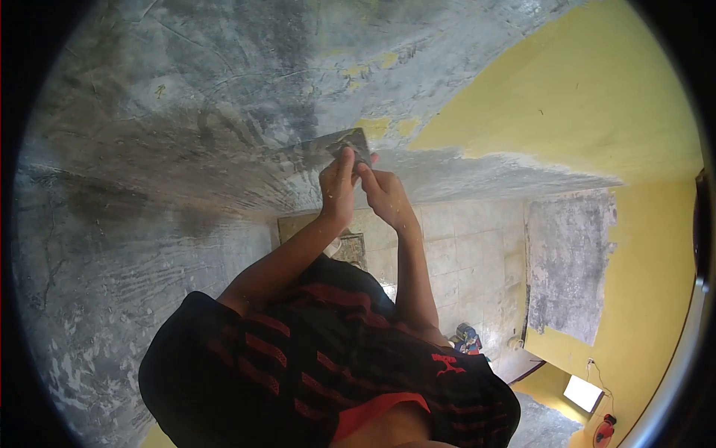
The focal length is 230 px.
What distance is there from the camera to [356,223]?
2180 millimetres

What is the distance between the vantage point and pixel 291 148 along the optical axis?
16.31 inches

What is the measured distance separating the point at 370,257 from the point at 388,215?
1942 mm

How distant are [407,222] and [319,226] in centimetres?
15.2

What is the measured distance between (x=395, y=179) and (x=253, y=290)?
322mm

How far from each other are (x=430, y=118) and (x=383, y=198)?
0.159 meters

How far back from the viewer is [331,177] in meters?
0.387

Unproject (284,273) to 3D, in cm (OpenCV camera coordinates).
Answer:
(-13.2, 6.9, 37.2)

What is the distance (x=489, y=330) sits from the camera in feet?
8.250

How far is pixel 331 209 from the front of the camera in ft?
1.250

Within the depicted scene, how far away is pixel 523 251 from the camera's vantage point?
2.576m

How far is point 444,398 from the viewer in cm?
17.8

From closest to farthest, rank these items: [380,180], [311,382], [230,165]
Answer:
[311,382] → [380,180] → [230,165]

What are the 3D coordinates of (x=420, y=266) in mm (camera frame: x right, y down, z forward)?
(108, 64, 414)

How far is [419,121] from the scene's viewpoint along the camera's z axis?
0.343 metres

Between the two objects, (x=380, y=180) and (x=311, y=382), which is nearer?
(x=311, y=382)

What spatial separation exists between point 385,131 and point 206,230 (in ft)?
2.524

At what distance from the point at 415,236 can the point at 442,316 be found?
8.055ft

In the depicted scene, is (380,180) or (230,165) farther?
(230,165)

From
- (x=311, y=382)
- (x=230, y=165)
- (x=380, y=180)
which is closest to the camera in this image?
(x=311, y=382)

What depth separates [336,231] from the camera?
0.401 meters

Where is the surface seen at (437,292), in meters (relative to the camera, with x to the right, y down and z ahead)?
(0.840, 0.669, 2.420)
